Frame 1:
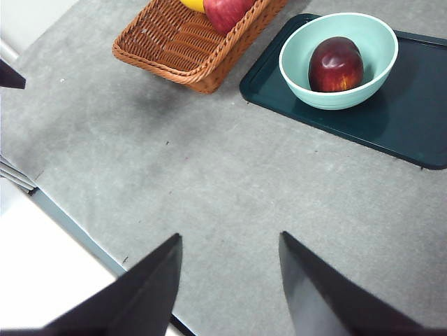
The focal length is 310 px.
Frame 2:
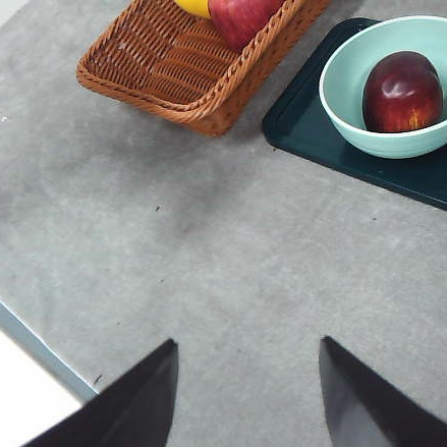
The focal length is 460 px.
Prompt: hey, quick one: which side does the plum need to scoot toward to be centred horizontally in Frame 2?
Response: left

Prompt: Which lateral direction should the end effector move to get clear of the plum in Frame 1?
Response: left

